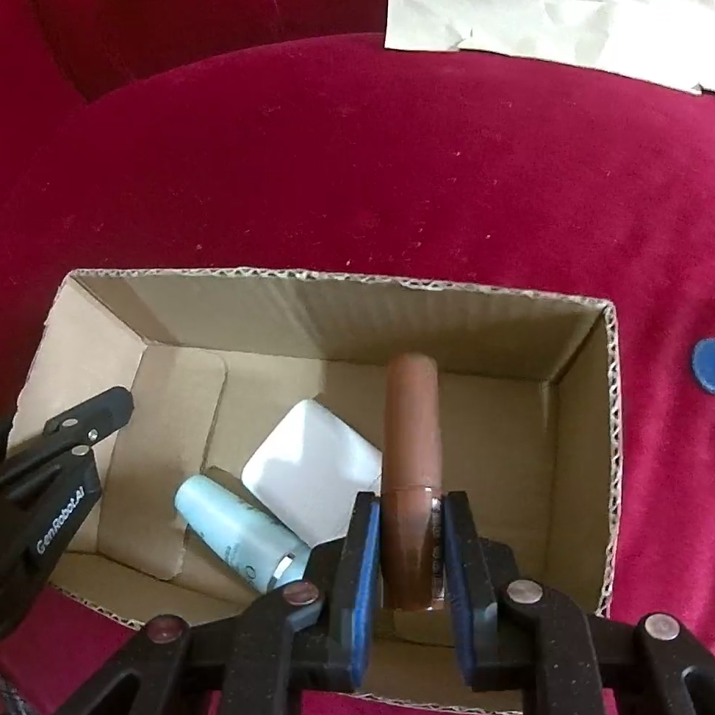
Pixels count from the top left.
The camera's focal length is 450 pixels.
Question: Slicing the image top to bottom at a point between the pale blue tube at (x=242, y=534) and the brown cylindrical tube at (x=413, y=461), would the pale blue tube at (x=242, y=534) be in the right or left half?
Answer: left

Question: An arm moving in from the image's right side grabs the first object it reaches horizontally. Which is it, the brown cylindrical tube at (x=413, y=461) or the pale blue tube at (x=242, y=534)?
Answer: the brown cylindrical tube

